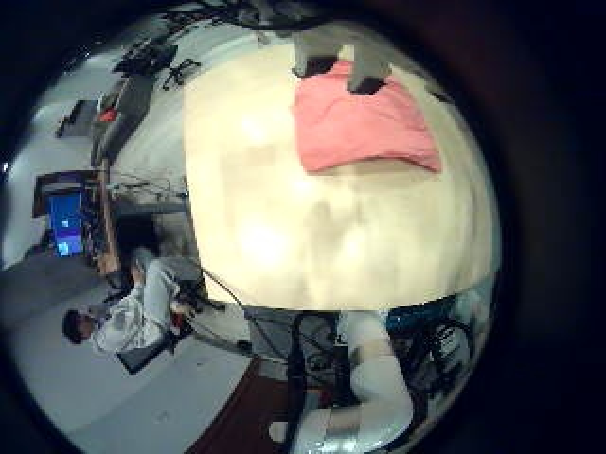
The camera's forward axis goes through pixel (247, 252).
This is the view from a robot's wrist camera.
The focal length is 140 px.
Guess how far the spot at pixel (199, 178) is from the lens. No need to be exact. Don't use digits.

Three hundred thirty-seven millimetres

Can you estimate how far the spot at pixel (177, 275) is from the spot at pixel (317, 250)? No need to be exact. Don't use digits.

Eight hundred thirty-nine millimetres

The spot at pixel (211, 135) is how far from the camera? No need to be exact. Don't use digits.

Two hundred ninety-two millimetres

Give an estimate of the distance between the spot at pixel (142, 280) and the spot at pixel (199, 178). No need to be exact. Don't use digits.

Nine hundred four millimetres

